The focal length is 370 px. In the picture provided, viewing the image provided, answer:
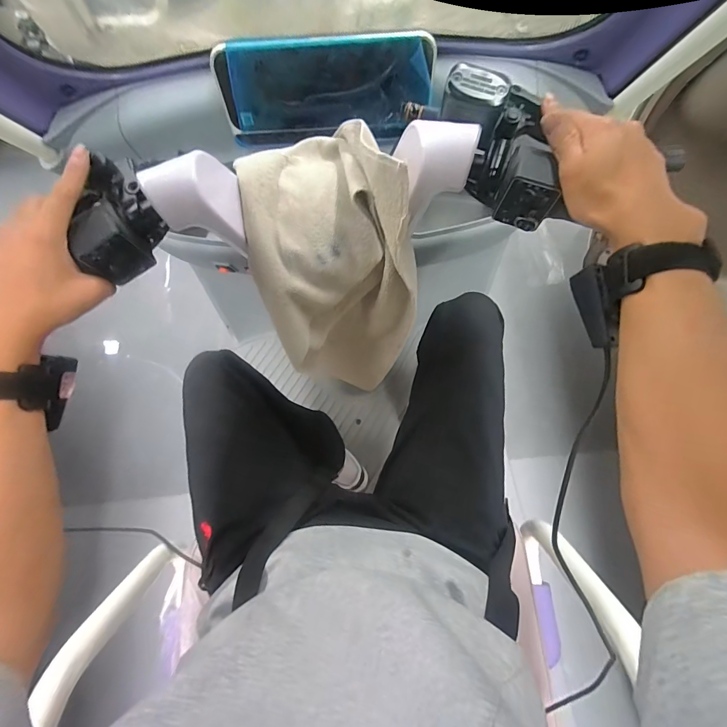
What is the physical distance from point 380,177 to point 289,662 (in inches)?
15.51

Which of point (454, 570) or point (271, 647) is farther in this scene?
point (454, 570)

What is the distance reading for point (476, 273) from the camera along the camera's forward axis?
37.93 inches

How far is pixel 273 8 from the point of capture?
3.549ft

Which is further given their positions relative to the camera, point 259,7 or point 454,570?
point 259,7

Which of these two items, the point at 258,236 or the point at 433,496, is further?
the point at 433,496

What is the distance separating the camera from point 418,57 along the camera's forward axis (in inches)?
18.81

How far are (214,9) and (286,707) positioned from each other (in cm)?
165.4

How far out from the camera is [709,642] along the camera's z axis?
0.155m

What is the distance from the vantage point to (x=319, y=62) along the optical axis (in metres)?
0.501

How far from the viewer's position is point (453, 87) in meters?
0.313

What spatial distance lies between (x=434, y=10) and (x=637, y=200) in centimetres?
134.5

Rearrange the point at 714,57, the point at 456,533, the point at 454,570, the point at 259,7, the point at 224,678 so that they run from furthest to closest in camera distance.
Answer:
the point at 259,7, the point at 714,57, the point at 456,533, the point at 454,570, the point at 224,678

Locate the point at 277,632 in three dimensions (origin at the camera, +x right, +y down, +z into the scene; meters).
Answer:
(-0.068, 0.212, 0.293)

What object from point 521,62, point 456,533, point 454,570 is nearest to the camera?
point 454,570

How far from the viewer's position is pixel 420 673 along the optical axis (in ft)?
0.738

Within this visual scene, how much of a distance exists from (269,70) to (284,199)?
23.9 cm

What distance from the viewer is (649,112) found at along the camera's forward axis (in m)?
0.895

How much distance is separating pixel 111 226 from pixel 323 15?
1.194m

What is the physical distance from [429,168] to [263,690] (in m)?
0.422

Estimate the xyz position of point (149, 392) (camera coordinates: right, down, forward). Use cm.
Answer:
(-84.1, 11.5, 146.1)

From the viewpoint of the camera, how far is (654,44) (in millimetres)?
425

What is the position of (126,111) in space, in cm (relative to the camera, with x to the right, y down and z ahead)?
(-32.8, -35.0, 51.5)
